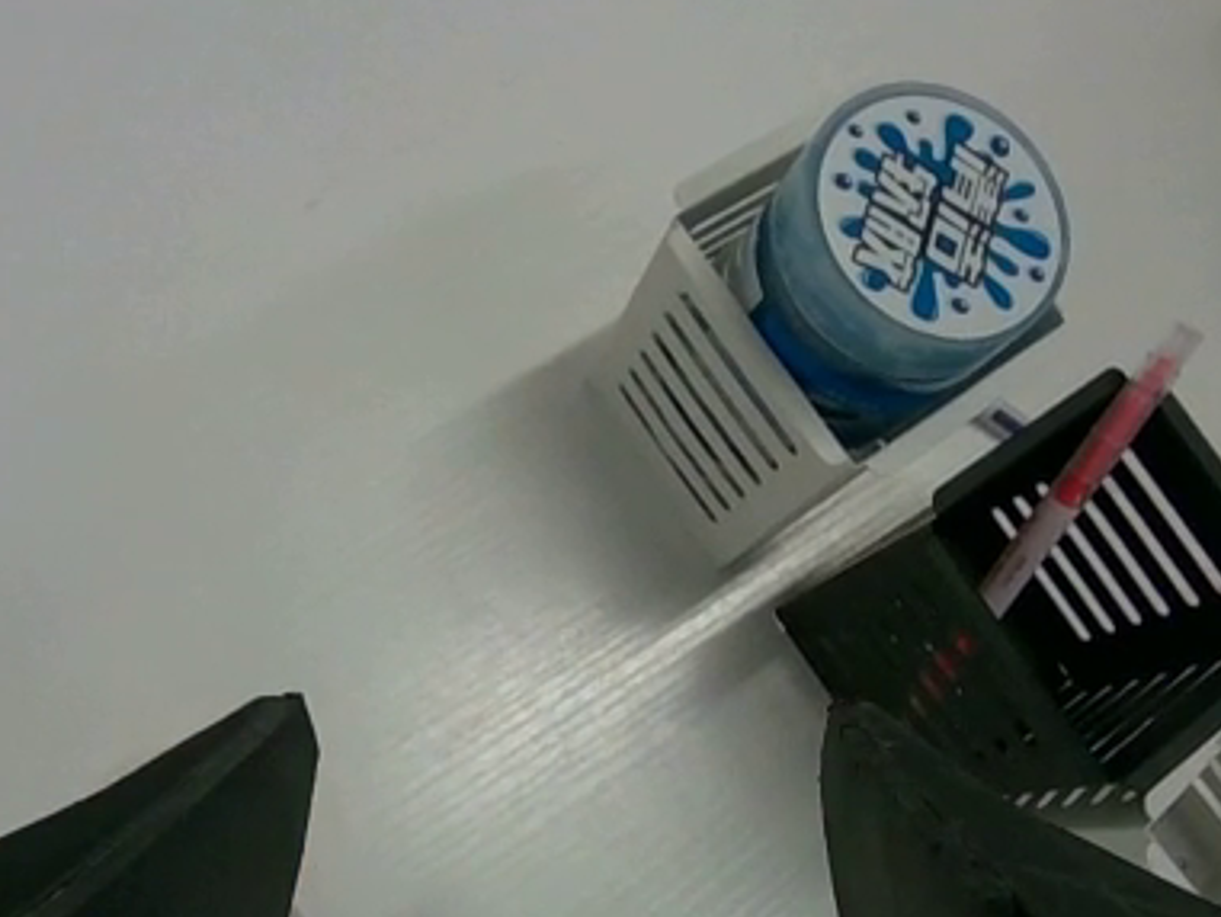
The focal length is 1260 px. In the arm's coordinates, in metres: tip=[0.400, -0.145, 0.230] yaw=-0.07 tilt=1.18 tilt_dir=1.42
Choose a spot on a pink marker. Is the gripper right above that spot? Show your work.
Pink marker: at (1145, 392)
Where the gripper would land: (434, 866)
Error right in the picture ≈ 0.165 m
Error up in the picture ≈ 0.108 m
Picture right, in the arm's axes = (cos(yaw), sin(yaw)) = (cos(-0.07), sin(-0.07)) = (0.998, -0.070)
Picture up, in the arm's axes = (-sin(yaw), cos(yaw)) = (0.070, 0.998)
Move = error right × picture right + error up × picture up = 0.165 × (0.998, -0.070) + 0.108 × (0.070, 0.998) = (0.172, 0.096) m
New position = tip + move = (0.400, -0.145) + (0.172, 0.096) = (0.572, -0.049) m
Distance to move = √(0.172² + 0.096²) = 0.197 m
Lined up (within 0.02 m)? 0.197 ≥ 0.02, so no
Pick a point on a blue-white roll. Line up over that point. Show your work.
Blue-white roll: at (908, 258)
Where the gripper would land: (434, 866)
Error right in the picture ≈ 0.088 m
Error up in the picture ≈ 0.117 m
Picture right, in the arm's axes = (cos(yaw), sin(yaw)) = (cos(-0.07), sin(-0.07)) = (0.998, -0.070)
Picture up, in the arm's axes = (-sin(yaw), cos(yaw)) = (0.070, 0.998)
Move = error right × picture right + error up × picture up = 0.088 × (0.998, -0.070) + 0.117 × (0.070, 0.998) = (0.096, 0.111) m
New position = tip + move = (0.400, -0.145) + (0.096, 0.111) = (0.496, -0.034) m
Distance to move = √(0.096² + 0.111²) = 0.147 m
Lined up to begin with (within 0.02 m)? 0.147 ≥ 0.02, so no
